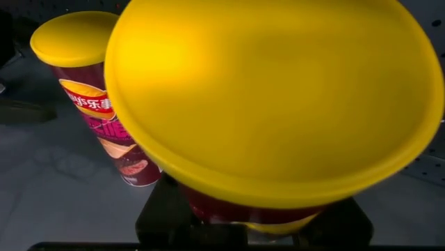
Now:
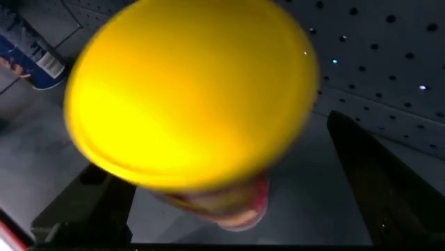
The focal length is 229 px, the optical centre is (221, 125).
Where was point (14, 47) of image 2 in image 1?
out of view
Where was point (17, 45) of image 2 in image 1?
out of view
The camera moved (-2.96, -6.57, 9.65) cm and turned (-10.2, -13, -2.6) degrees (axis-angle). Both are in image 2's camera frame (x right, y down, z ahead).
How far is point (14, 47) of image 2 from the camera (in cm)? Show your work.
Same point in image 1: out of view, so can't triangulate
Estimated depth ≈ 29.3 cm
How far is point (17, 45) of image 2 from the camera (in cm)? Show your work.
Same point in image 1: out of view, so can't triangulate
Estimated depth ≈ 29.4 cm
